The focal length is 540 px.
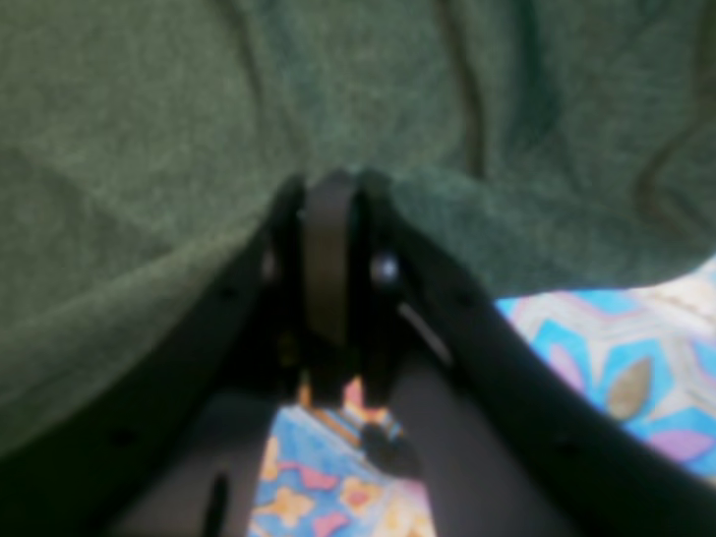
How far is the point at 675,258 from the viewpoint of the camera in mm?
148

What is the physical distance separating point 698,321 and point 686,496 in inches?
4.28

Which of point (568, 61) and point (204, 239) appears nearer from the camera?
point (568, 61)

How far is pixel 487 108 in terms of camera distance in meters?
0.165

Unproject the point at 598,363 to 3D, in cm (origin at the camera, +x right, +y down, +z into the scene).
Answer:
(6.7, 2.6, 15.5)

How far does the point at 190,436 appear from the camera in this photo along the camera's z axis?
6.1 centimetres

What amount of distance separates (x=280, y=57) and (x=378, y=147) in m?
0.051

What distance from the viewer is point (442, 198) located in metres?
0.167

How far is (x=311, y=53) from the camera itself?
185 millimetres

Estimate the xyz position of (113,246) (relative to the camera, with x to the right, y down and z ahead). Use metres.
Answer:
(-0.096, -0.009, 0.207)

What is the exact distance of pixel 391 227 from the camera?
9.7 centimetres

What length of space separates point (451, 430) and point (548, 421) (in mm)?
17

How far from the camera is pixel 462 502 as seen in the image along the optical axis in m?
0.077

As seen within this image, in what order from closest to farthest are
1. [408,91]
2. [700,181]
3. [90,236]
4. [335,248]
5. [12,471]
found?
[12,471] → [335,248] → [700,181] → [408,91] → [90,236]

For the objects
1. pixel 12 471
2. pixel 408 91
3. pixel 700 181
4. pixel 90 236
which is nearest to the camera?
pixel 12 471

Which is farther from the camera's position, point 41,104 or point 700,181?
point 41,104

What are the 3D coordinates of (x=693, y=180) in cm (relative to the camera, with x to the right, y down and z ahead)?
(9.0, -2.4, 14.6)

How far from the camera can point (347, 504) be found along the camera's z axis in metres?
0.183

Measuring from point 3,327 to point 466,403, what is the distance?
0.225 metres

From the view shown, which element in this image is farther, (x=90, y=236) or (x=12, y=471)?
(x=90, y=236)

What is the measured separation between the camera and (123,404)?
6.3 centimetres

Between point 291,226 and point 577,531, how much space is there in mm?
65

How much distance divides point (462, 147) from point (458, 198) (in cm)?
1.6
